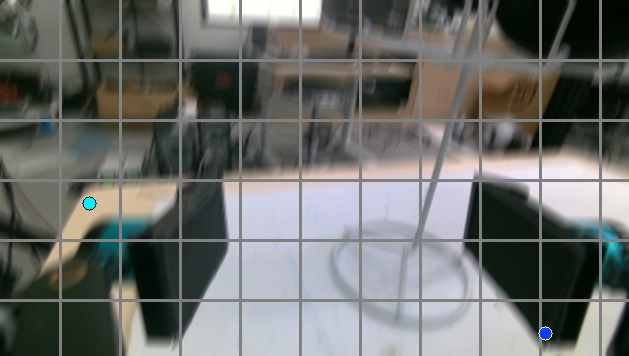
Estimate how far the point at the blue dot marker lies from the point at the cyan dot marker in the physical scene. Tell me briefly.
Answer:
Roughly 0.47 m in a straight line.
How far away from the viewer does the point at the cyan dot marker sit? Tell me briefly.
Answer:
It's 0.40 m away.
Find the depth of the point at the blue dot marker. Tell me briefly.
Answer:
The depth is 0.07 m.
